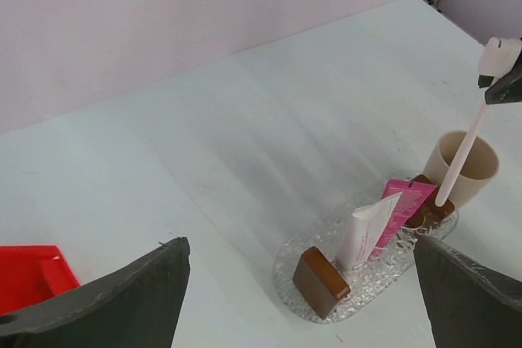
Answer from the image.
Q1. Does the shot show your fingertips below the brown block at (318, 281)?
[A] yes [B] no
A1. [B] no

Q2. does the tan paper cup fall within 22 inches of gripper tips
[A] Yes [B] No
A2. [A] Yes

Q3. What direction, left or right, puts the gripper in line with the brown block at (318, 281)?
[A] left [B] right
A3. [B] right

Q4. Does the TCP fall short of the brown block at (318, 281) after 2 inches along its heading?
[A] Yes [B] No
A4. [A] Yes

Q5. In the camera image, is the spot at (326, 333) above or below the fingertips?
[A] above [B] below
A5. [B] below

